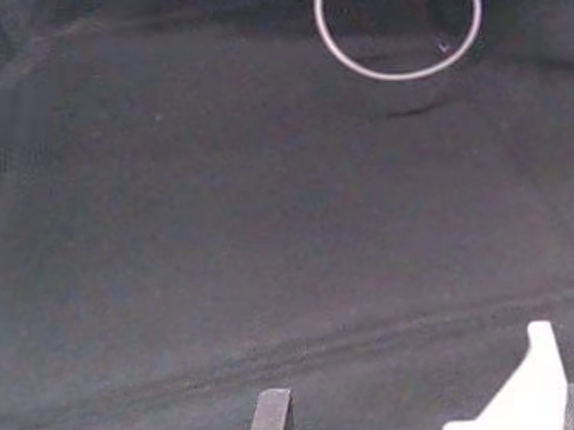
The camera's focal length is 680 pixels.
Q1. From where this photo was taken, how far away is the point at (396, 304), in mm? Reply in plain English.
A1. Seen from the camera, the point at (396, 304) lies at a depth of 268mm.

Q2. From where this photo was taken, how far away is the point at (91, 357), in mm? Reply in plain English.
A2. Seen from the camera, the point at (91, 357) lies at a depth of 268mm.

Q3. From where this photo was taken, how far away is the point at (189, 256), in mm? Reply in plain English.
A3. Seen from the camera, the point at (189, 256) lies at a depth of 297mm.

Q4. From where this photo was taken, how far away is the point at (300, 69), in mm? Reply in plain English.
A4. Seen from the camera, the point at (300, 69) lies at a depth of 381mm.

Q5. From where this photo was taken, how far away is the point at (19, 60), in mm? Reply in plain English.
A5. Seen from the camera, the point at (19, 60) lies at a depth of 412mm.

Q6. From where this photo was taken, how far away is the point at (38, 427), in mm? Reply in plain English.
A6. Seen from the camera, the point at (38, 427) lies at a depth of 251mm.

